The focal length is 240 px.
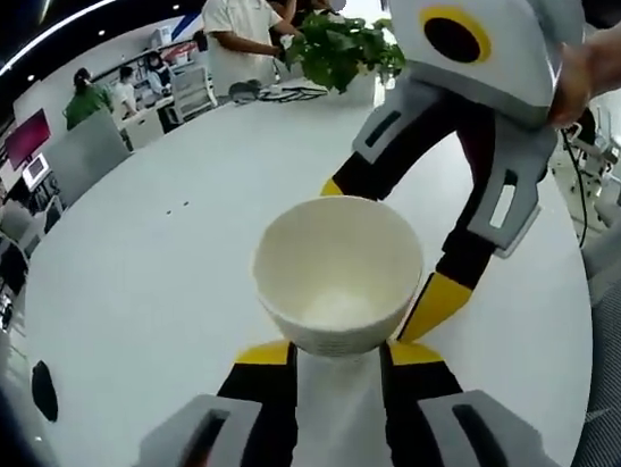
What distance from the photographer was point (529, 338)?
0.141m

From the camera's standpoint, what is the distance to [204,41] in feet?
8.060

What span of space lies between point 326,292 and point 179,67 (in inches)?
210.07

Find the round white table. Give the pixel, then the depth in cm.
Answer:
(161,252), 29.0 cm

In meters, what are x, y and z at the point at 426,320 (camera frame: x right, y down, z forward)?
(0.059, 0.046, 0.107)

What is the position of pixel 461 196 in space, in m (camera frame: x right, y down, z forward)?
(0.220, -0.055, 0.296)

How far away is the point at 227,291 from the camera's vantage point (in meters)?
0.236

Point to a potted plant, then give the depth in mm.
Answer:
(343, 48), 462 mm

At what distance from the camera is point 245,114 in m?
0.687

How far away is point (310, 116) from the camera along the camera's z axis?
1.919 feet

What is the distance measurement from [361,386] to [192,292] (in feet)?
0.647

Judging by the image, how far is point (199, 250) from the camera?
0.283 m

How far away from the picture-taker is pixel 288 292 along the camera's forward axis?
11.3 cm

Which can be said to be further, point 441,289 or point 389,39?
point 389,39

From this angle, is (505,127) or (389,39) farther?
(389,39)

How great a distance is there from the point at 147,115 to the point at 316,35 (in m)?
2.371

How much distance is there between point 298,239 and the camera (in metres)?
0.118

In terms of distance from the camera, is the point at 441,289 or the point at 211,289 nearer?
the point at 441,289

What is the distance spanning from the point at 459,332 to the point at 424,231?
0.129 m
